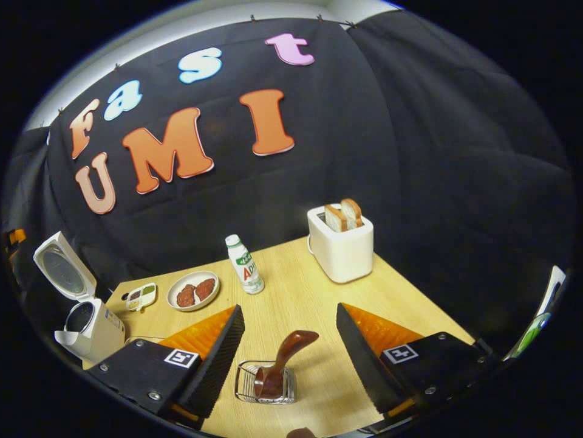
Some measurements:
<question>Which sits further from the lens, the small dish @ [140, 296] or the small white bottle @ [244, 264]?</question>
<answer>the small dish</answer>
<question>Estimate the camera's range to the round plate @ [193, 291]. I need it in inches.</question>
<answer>20.1 in</answer>
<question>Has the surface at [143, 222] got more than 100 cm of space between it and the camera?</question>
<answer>no</answer>
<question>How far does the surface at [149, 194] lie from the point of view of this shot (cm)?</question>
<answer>58.7 cm</answer>
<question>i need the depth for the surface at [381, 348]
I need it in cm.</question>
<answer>7.2 cm</answer>
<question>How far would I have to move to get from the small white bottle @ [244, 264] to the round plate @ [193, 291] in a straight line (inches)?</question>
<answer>9.6 in</answer>
